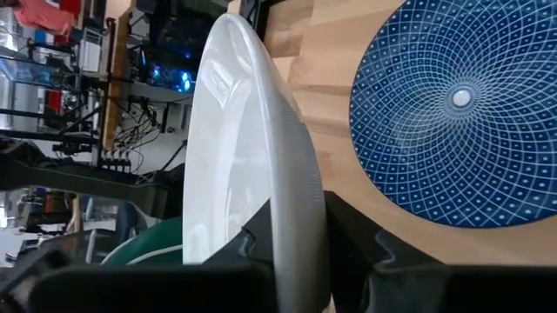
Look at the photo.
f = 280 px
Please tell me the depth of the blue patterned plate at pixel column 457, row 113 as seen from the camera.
About 9.4 inches.
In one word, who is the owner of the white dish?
Unknown; the photo cannot show who owns it.
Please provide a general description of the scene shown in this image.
The image shows a light wooden surface with a round item bearing a blue and white pattern resting on it, while a white dish appears upright near the dark gripper. Part of a dark green object is visible near the lower left. The background on the left is a cluttered indoor area with assorted equipment and cables.
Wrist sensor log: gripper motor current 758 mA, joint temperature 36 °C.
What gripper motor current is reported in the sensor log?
758 mA.
